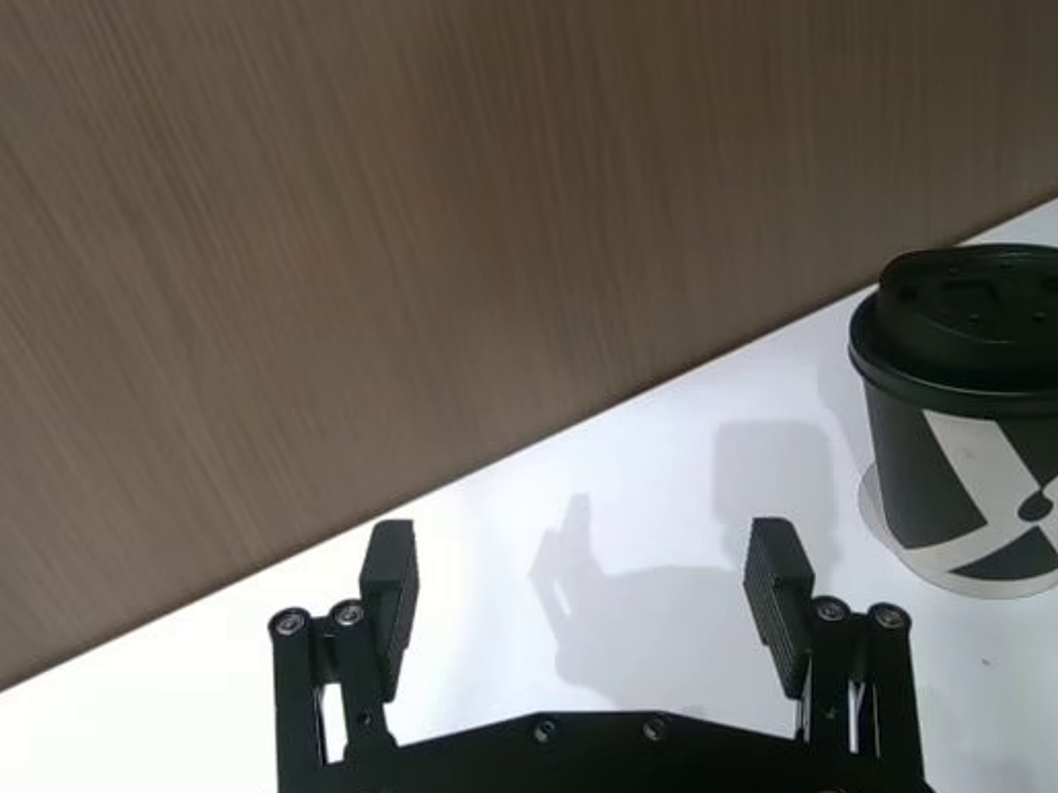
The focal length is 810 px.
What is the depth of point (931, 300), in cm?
24.2
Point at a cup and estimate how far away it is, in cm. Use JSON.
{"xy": [1005, 418], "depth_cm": 22.6}
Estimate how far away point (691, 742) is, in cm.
11.8
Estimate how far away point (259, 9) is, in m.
0.296
